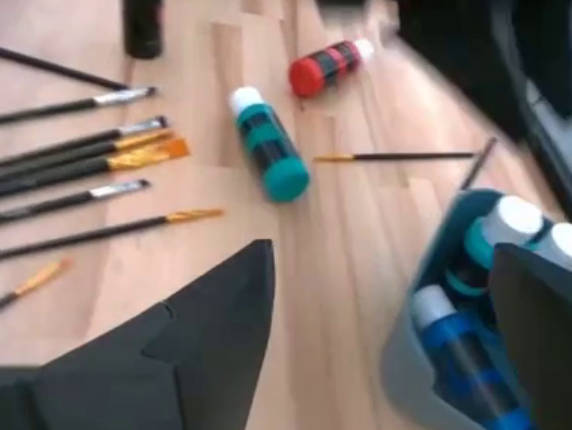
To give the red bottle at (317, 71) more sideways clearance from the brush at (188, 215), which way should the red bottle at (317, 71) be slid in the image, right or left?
Right

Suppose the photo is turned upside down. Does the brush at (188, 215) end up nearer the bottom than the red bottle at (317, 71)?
No

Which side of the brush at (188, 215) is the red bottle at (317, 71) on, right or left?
Right

